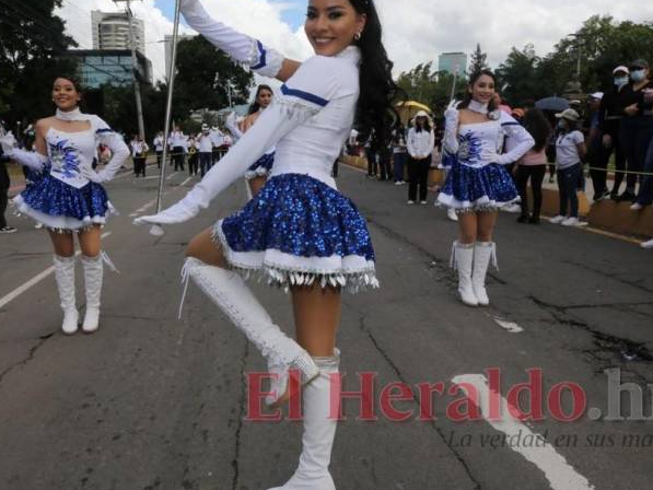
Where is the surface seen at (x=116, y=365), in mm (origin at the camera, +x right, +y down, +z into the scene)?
(-1408, 809, 3906)

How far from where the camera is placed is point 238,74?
247 feet

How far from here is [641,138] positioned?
955cm

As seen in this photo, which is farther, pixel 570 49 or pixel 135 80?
pixel 570 49

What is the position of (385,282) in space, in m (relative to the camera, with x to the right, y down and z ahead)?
(0.60, 0.39, 6.16)

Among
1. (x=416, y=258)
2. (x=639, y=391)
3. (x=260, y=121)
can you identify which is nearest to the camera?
(x=260, y=121)

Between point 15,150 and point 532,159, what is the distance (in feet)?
26.9

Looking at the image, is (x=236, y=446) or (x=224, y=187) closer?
(x=224, y=187)

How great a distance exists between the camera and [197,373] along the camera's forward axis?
3.79 metres

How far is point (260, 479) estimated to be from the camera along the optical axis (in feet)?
8.65

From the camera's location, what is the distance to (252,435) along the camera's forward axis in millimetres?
3019

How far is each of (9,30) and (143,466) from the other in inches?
1737

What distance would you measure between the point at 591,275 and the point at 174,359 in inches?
182

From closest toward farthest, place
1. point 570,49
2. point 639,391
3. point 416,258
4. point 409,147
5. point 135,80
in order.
1. point 639,391
2. point 416,258
3. point 409,147
4. point 135,80
5. point 570,49

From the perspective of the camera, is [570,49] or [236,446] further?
[570,49]

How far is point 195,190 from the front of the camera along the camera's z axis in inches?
77.7

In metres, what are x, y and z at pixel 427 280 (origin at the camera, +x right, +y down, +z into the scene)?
(1.05, 0.37, 6.29)

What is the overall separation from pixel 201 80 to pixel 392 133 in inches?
3041

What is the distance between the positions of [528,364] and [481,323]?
0.88m

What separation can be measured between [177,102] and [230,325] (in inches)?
2508

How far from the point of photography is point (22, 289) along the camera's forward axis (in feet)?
19.5

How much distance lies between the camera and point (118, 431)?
3034 millimetres

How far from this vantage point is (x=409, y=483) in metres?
2.63
